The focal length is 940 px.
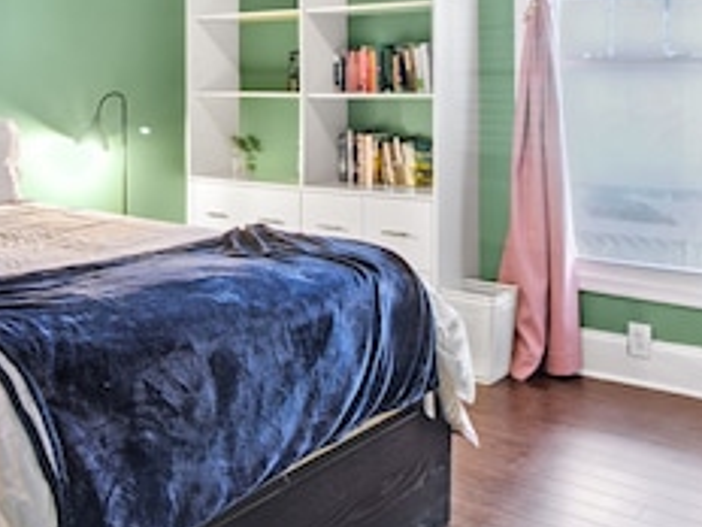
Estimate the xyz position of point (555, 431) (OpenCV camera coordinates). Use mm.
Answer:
(710, 578, 3617)

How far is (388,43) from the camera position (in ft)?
14.7

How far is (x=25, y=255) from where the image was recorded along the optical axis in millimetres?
2552

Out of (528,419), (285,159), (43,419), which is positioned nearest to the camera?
(43,419)

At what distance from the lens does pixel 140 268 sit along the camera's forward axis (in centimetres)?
230

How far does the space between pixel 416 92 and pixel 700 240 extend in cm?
131

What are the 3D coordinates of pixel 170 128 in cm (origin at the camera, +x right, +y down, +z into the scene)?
(-95, -71, 480)

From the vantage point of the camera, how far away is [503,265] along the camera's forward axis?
14.2 feet

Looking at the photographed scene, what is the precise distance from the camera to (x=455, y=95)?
164 inches

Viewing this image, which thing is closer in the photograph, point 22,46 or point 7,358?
point 7,358

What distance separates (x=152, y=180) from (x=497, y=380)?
6.32 ft

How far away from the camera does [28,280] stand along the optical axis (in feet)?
7.03

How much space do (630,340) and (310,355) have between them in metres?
2.35

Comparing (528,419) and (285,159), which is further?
(285,159)

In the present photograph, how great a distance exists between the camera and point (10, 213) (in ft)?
10.6

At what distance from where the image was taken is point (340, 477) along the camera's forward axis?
2343 millimetres

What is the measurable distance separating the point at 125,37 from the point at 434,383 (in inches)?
103

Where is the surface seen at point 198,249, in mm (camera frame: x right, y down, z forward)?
(-434, -43, 2612)

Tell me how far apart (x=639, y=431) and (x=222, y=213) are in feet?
7.07

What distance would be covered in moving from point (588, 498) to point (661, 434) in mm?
682

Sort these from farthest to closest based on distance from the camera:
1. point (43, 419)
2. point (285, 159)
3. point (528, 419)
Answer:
point (285, 159), point (528, 419), point (43, 419)

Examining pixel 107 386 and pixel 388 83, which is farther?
pixel 388 83

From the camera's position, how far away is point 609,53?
4.10 metres
